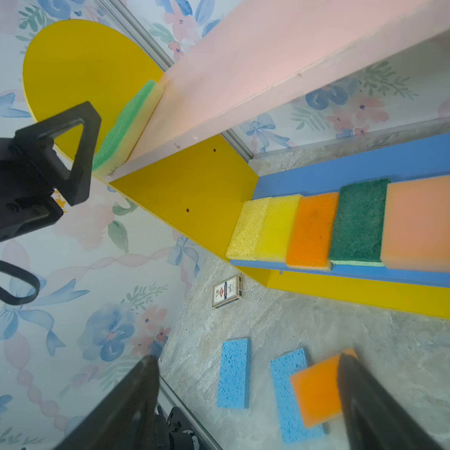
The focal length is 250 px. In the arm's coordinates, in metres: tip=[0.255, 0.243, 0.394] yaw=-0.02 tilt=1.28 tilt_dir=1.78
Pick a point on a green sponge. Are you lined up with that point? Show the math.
Green sponge: pixel (128, 123)
Spot straight below the gripper: (428, 436)
Offset right in the image ≈ -0.131 m
Offset up in the image ≈ 0.256 m
Image right, in the arm's axes = (cos(yaw), sin(yaw)) = (cos(-0.02), sin(-0.02)) = (1.000, -0.020)
Image up, in the arm's axes = (-sin(yaw), cos(yaw)) = (0.020, 1.000)
Move = offset right · image right + offset up · image up = -0.131 · (1.000, -0.020) + 0.256 · (0.020, 1.000) = (-0.126, 0.259) m
New position = tip + move = (0.255, 0.243) + (-0.126, 0.259) = (0.129, 0.502) m
Distance to move = √((-0.126)² + 0.259²) = 0.288 m
Lined up (within 0.02 m)? 0.288 ≥ 0.02, so no
